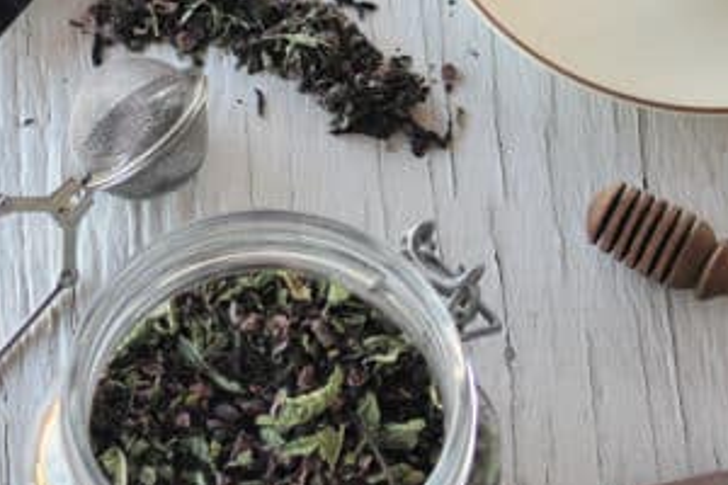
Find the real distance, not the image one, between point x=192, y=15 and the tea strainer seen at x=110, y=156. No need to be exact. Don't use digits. Fifty-one millimetres
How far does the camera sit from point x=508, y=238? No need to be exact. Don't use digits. Six hundred fifty-five millimetres
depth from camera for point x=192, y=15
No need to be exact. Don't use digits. Six hundred sixty-eight millimetres
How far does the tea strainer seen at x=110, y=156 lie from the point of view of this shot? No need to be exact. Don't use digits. Six hundred thirty-eight millimetres
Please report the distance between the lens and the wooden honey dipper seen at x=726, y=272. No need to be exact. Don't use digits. Six hundred thirty-five millimetres
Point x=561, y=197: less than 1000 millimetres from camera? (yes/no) Yes
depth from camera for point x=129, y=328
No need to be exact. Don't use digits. Five hundred seventy-two millimetres
